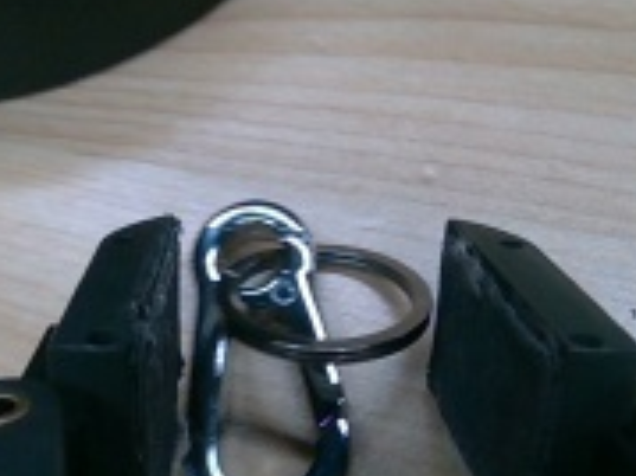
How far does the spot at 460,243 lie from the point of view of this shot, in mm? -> 91 millimeters
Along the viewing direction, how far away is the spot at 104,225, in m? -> 0.125 meters
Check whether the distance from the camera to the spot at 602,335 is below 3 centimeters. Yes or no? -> No
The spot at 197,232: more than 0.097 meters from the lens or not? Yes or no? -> Yes
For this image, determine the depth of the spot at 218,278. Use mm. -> 100 millimeters
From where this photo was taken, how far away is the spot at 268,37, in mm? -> 142 millimeters
